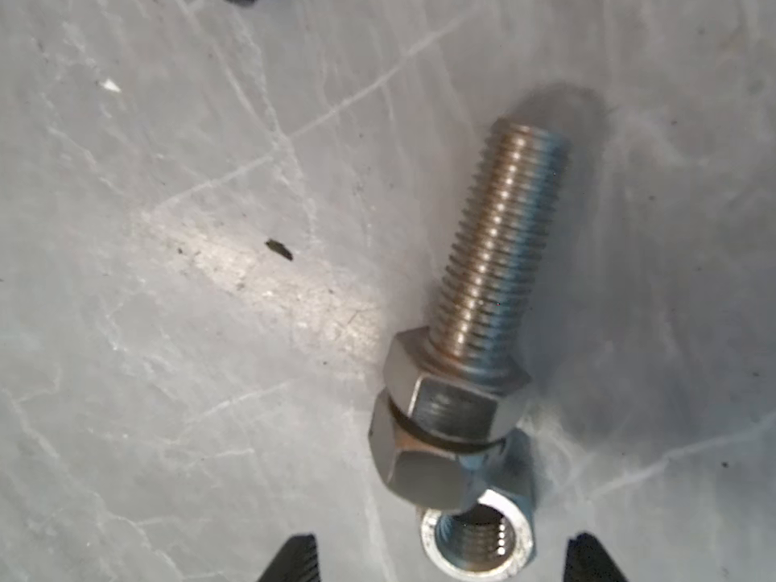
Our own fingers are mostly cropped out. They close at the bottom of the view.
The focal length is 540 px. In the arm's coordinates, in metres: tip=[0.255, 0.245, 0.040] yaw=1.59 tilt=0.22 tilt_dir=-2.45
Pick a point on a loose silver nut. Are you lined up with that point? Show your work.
Loose silver nut: pixel (479, 545)
Going straight down, the gripper lands at: (445, 499)
Error right in the picture ≈ 0.007 m
Error up in the picture ≈ -0.013 m
Picture right, in the arm's axes = (cos(yaw), sin(yaw)) = (cos(1.59), sin(1.59)) = (-0.019, 1.000)
Picture up, in the arm's axes = (-sin(yaw), cos(yaw)) = (-1.000, -0.019)
Move = error right × picture right + error up × picture up = 0.007 × (-0.019, 1.000) + (-0.013) × (-1.000, -0.019) = (0.013, 0.007) m
Target = tip + move = (0.255, 0.245) + (0.013, 0.007) = (0.268, 0.252) m
Length of the move = √(0.013² + 0.007²) = 0.015 m
Lined up (within 0.02 m)? 0.015 < 0.02, so yes
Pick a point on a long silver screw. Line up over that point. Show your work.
Long silver screw: pixel (501, 253)
Going straight down, the gripper lands at: (445, 499)
Error right in the picture ≈ 0.010 m
Error up in the picture ≈ 0.050 m
Picture right, in the arm's axes = (cos(yaw), sin(yaw)) = (cos(1.59), sin(1.59)) = (-0.019, 1.000)
Picture up, in the arm's axes = (-sin(yaw), cos(yaw)) = (-1.000, -0.019)
Move = error right × picture right + error up × picture up = 0.010 × (-0.019, 1.000) + 0.050 × (-1.000, -0.019) = (-0.050, 0.009) m
Target = tip + move = (0.255, 0.245) + (-0.050, 0.009) = (0.205, 0.254) m
Length of the move = √((-0.050)² + 0.009²) = 0.051 m
Lined up already (within 0.02 m)? 0.051 ≥ 0.02, so no
